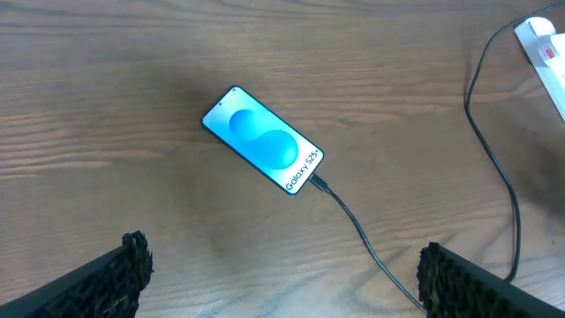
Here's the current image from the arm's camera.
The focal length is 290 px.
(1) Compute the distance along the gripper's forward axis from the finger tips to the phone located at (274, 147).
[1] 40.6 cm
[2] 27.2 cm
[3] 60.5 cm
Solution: [2] 27.2 cm
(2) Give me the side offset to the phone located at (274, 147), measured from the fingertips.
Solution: left 1.4 cm
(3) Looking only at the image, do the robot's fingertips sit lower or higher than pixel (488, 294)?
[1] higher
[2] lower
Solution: [1] higher
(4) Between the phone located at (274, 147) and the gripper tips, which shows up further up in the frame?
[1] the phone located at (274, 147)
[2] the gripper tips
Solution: [1] the phone located at (274, 147)
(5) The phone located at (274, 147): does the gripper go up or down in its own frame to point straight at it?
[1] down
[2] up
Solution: [1] down
